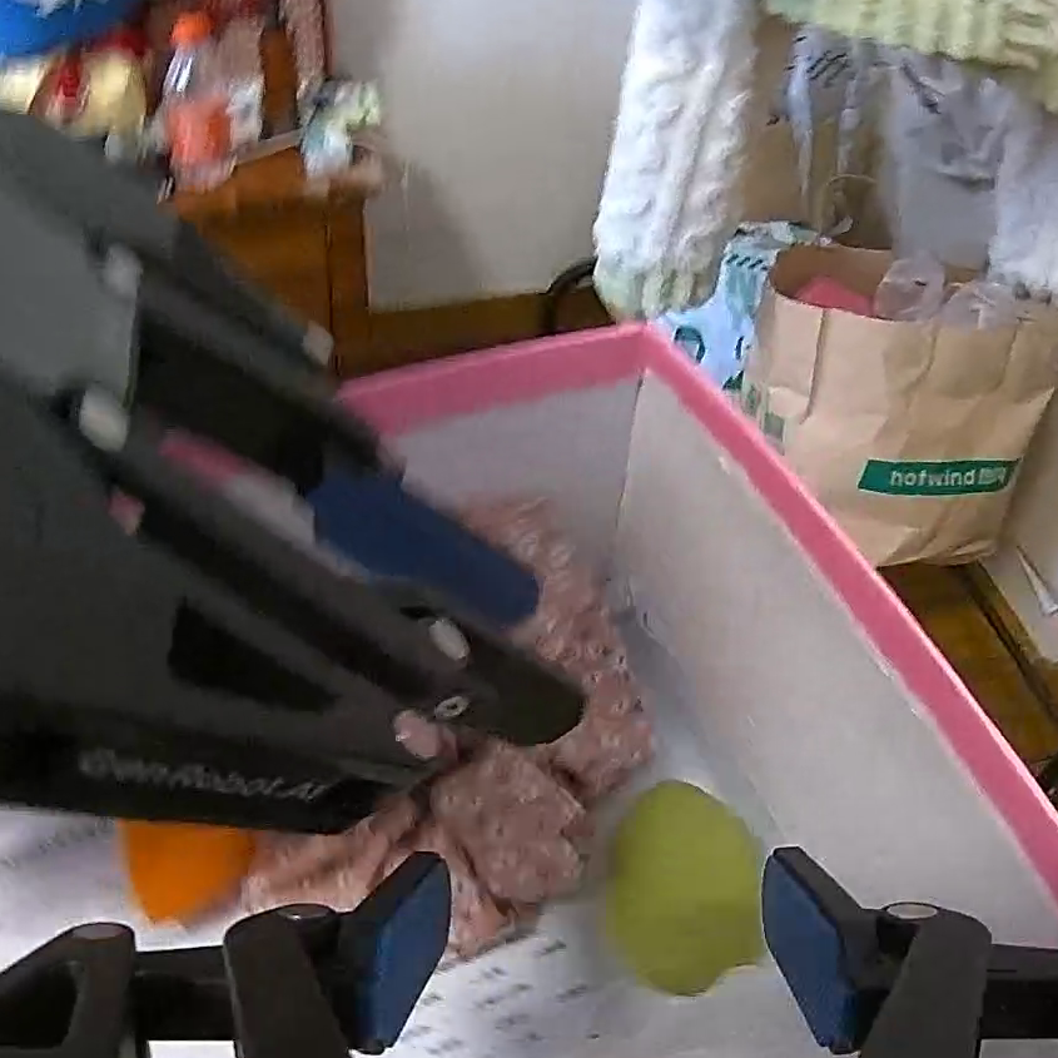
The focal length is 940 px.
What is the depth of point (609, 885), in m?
0.244
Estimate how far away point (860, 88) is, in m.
1.023
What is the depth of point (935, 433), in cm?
87.4
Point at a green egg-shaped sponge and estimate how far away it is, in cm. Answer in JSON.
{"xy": [681, 904], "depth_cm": 21.0}
